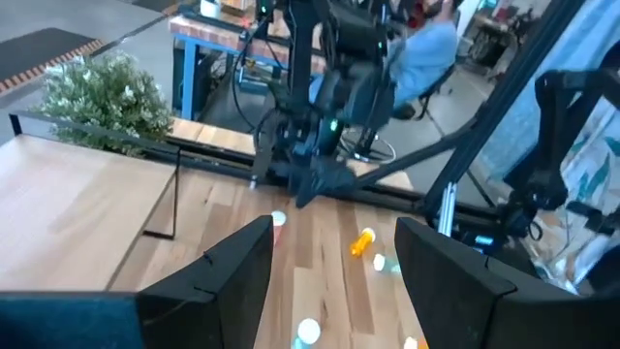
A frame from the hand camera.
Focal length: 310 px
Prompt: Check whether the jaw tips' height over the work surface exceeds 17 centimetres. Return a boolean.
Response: True.

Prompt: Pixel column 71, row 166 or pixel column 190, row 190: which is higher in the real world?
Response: Pixel column 71, row 166.

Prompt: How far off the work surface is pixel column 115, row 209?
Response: 15.3 centimetres.

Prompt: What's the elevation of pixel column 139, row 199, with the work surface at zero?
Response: 15.2 centimetres.

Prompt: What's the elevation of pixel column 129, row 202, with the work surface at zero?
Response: 15.2 centimetres.

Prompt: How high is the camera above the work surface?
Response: 44.3 centimetres.

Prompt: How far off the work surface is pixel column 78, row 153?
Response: 15.3 centimetres.

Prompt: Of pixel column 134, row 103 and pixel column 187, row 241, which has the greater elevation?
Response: Pixel column 134, row 103.

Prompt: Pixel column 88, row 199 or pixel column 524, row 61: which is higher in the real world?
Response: Pixel column 524, row 61.

